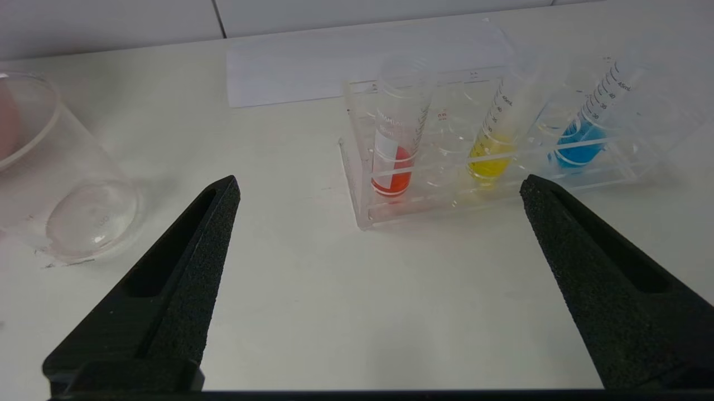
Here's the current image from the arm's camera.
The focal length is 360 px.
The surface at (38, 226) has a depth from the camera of 221 mm.
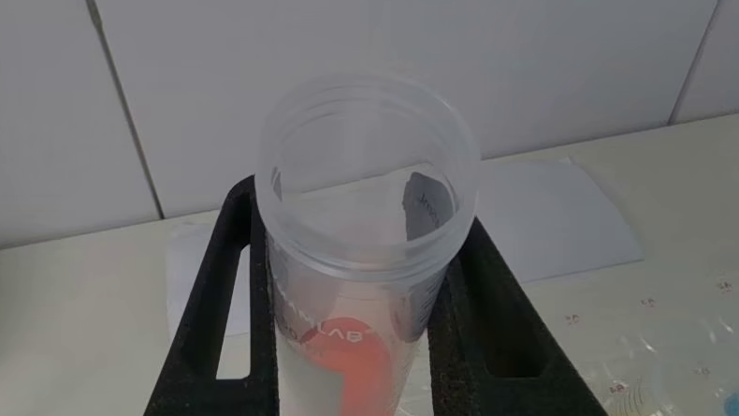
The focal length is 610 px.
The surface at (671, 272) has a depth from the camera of 394 mm.
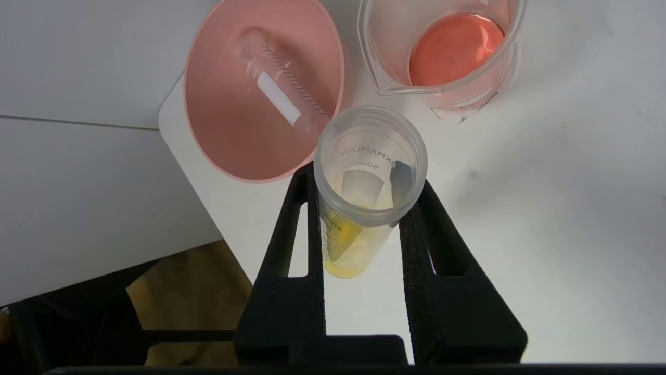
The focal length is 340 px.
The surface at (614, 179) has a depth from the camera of 221 mm.
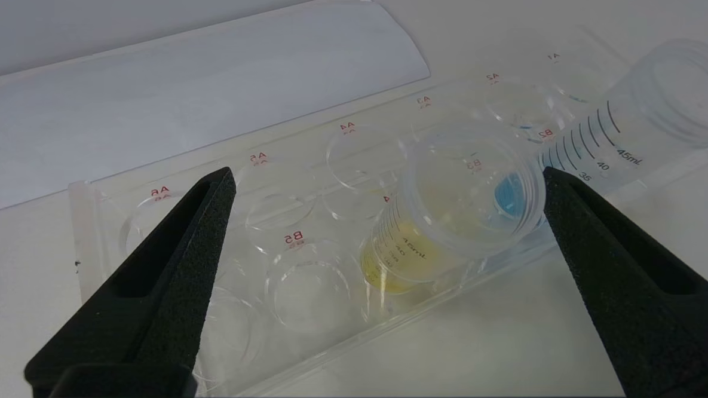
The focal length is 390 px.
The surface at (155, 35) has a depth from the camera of 286 mm.
